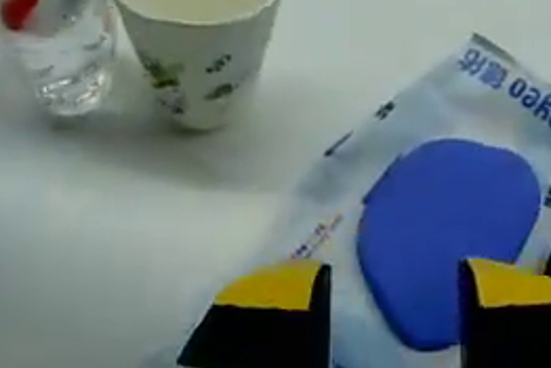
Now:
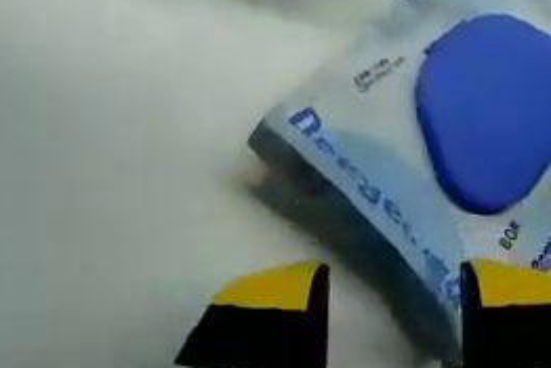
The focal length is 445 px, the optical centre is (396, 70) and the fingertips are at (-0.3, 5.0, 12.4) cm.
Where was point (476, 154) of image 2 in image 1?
[424, 292]
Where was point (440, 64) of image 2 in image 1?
[379, 211]
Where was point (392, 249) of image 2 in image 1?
out of view
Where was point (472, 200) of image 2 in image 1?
[422, 339]
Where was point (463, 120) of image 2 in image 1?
[408, 262]
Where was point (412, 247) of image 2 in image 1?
out of view
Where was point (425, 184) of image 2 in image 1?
[375, 333]
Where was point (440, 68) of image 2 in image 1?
[380, 215]
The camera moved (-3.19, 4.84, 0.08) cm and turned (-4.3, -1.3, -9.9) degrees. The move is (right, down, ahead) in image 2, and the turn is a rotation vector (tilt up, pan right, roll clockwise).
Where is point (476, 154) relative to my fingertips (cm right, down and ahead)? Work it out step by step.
In image 1: (424, 292)
Lens distortion: too large to triangulate
Depth ≈ 16.9 cm
Right of the camera = (x - centre x) * depth / focal length = (476 - 396) * 16.9 / 445 = 3.0 cm
Down from the camera = (y - centre y) * depth / focal length = (154 - 70) * 16.9 / 445 = 3.2 cm
Offset = (right, down, depth) - fingertips = (3.0, 3.2, 16.9) - (-0.3, 5.0, 12.4) = (3.3, -1.8, 4.5) cm
Between the fingers? no
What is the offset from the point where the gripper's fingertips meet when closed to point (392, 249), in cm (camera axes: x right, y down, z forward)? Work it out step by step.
In image 1: out of view, so can't triangulate
Depth ≈ 13.6 cm
Right of the camera ≈ -0.1 cm
Down from the camera ≈ 5.8 cm
Offset = (right, down, depth) - fingertips = (-0.1, 5.8, 13.6) - (-0.3, 5.0, 12.4) = (0.2, 0.8, 1.2) cm
Between the fingers? maybe
